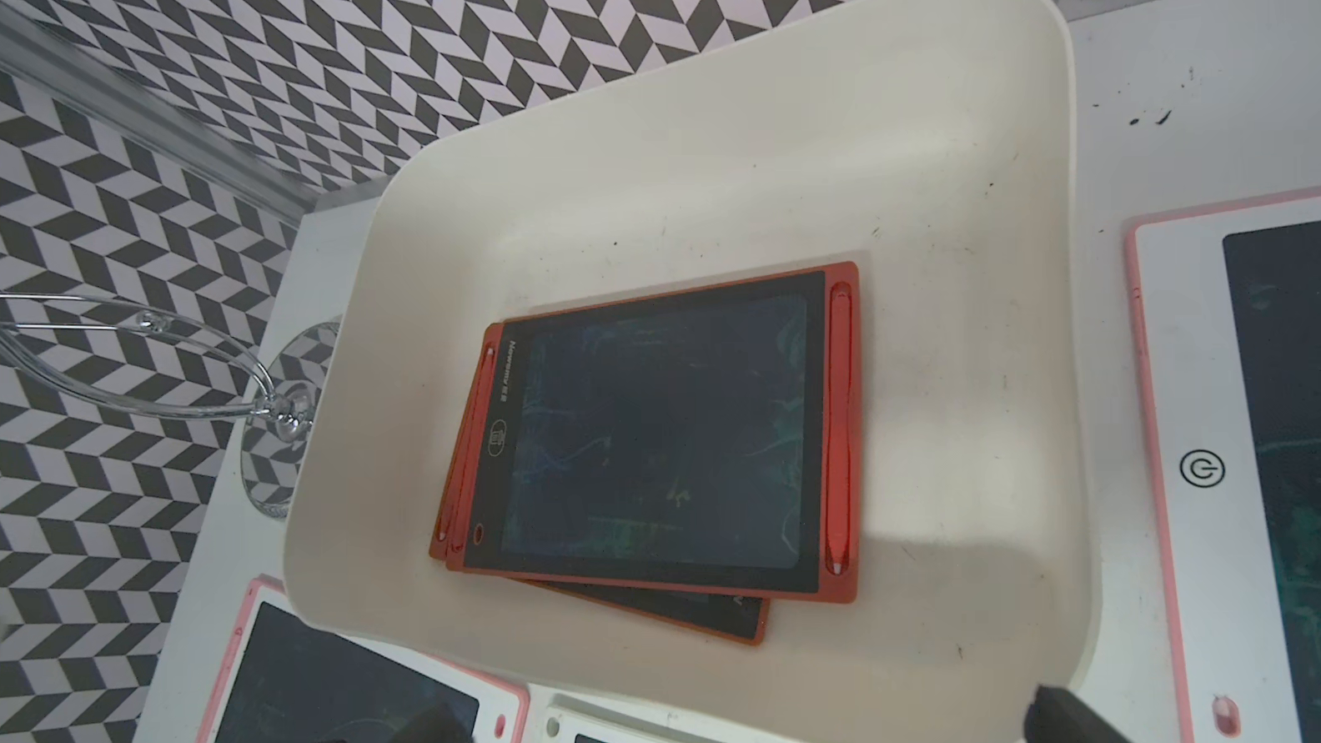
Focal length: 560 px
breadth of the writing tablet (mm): 147
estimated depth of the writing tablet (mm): 292
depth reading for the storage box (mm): 281
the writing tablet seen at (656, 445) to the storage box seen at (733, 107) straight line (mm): 164
